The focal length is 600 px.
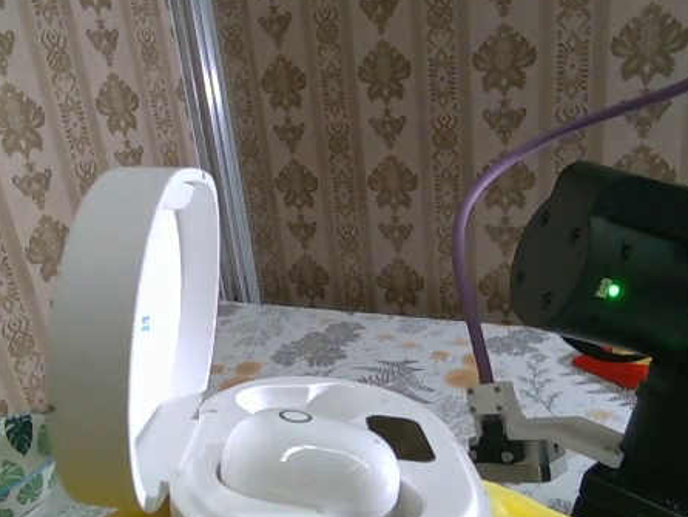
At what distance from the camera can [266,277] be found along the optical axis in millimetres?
918

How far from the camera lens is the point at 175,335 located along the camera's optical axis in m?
0.093

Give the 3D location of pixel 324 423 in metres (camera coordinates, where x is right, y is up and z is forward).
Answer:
(-0.003, -0.022, 0.080)

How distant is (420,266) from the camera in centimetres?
80.1

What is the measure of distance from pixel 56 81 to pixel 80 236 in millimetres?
679

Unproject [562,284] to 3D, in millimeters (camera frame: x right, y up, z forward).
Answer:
(83, -10, 231)

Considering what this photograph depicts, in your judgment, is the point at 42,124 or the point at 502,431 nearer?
the point at 502,431

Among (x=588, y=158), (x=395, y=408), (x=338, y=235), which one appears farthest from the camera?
(x=338, y=235)

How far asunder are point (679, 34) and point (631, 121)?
87 mm

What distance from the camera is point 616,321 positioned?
0.229 meters

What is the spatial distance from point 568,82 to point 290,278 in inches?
17.87

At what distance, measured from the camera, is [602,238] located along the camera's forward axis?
0.734ft

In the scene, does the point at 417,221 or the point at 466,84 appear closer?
the point at 466,84

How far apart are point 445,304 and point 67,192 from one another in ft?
1.584

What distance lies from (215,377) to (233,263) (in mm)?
268

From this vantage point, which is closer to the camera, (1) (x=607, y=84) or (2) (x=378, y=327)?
(1) (x=607, y=84)

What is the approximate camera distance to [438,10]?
2.272 feet

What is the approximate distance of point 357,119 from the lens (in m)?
0.774

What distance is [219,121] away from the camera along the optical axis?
0.841 metres

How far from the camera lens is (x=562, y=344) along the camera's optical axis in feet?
2.136

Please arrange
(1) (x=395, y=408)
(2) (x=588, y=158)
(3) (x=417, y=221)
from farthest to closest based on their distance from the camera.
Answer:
(3) (x=417, y=221) > (2) (x=588, y=158) > (1) (x=395, y=408)

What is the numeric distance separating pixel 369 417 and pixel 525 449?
23.1 centimetres

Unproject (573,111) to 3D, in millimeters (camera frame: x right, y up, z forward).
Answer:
(245, 156, 665)
